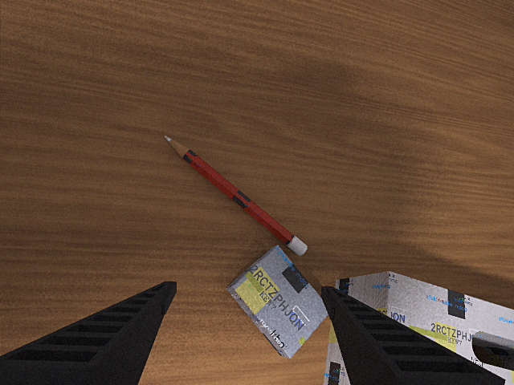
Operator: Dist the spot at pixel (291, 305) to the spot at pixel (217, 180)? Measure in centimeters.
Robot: 10 cm
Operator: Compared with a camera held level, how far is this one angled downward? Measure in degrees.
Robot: 64°
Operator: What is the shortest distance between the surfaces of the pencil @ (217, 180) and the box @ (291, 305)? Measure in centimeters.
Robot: 1 cm
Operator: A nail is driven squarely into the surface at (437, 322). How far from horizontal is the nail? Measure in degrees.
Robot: 90°
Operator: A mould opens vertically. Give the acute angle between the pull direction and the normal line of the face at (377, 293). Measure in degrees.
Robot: 90°
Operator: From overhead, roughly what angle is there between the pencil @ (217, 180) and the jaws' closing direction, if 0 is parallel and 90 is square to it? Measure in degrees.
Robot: 35°
